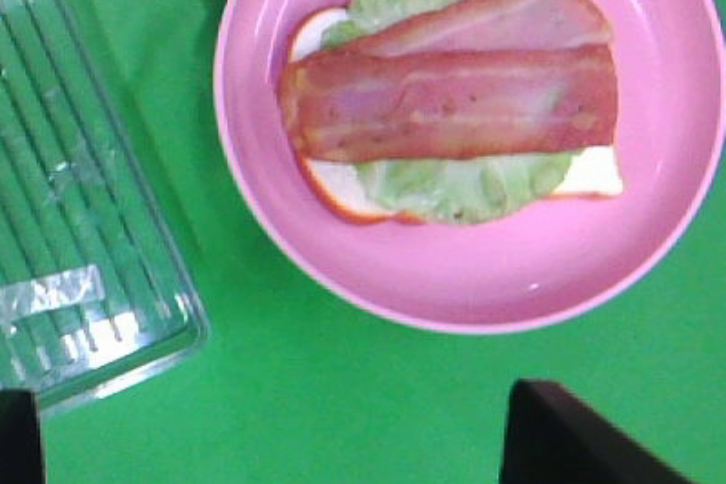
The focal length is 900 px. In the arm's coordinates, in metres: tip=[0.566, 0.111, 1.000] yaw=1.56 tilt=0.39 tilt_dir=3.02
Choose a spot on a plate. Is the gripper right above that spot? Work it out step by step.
Plate: pixel (541, 266)
Where the gripper would land: (227, 299)
Error right in the picture ≈ 0.134 m
Error up in the picture ≈ 0.016 m
Picture right, in the arm's axes = (cos(yaw), sin(yaw)) = (cos(1.56), sin(1.56)) = (0.011, 1.000)
Picture up, in the arm's axes = (-sin(yaw), cos(yaw)) = (-1.000, 0.011)
Move = error right * picture right + error up * picture up = 0.134 * (0.011, 1.000) + 0.016 * (-1.000, 0.011) = (-0.015, 0.134) m
Goal = tip + move = (0.566, 0.111) + (-0.015, 0.134) = (0.551, 0.245) m
Length of the move = sqrt((-0.015)^2 + 0.134^2) = 0.135 m
Lined up (within 0.02 m)? 0.135 >= 0.02, so no
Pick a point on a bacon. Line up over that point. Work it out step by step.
Bacon: pixel (468, 102)
Where the gripper would land: (227, 299)
Error right in the picture ≈ 0.096 m
Error up in the picture ≈ 0.083 m
Picture right, in the arm's axes = (cos(yaw), sin(yaw)) = (cos(1.56), sin(1.56)) = (0.011, 1.000)
Picture up, in the arm's axes = (-sin(yaw), cos(yaw)) = (-1.000, 0.011)
Move = error right * picture right + error up * picture up = 0.096 * (0.011, 1.000) + 0.083 * (-1.000, 0.011) = (-0.082, 0.097) m
Goal = tip + move = (0.566, 0.111) + (-0.082, 0.097) = (0.484, 0.208) m
Length of the move = sqrt((-0.082)^2 + 0.097^2) = 0.127 m
Lined up already (within 0.02 m)? 0.127 >= 0.02, so no
